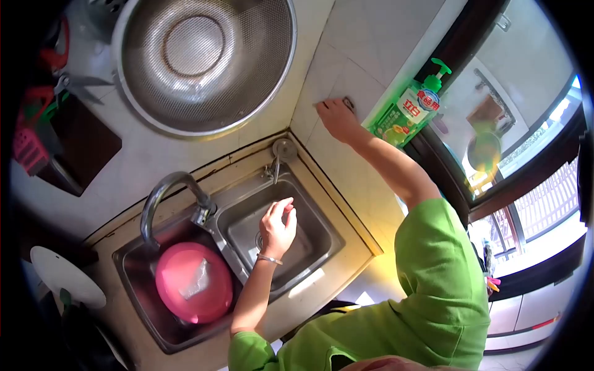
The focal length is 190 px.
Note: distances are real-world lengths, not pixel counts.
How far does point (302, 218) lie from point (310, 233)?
0.230 ft

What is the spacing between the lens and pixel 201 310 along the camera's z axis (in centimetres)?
46.9

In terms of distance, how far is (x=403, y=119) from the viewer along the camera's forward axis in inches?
14.40

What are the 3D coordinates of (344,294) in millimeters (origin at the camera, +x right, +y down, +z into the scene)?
(262, 712, 1003)

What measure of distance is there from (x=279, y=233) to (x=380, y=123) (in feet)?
1.114

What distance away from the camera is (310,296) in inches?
18.47

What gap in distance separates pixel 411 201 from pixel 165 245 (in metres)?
0.719

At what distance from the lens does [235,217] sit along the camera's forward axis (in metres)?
0.759

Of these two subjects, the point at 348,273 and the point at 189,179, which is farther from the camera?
the point at 348,273

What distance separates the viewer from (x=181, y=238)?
548 mm

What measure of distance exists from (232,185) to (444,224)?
1.858 ft

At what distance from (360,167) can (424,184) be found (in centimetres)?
26.4

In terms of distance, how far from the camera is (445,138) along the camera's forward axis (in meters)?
1.022

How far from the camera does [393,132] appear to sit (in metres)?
0.405

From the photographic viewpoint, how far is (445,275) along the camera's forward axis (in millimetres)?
134

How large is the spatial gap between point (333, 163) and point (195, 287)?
0.635m

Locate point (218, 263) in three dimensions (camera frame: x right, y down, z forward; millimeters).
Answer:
(-295, 298, 582)

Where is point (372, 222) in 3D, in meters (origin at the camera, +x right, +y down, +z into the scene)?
(0.216, 0.131, 0.545)

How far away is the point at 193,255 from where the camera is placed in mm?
559
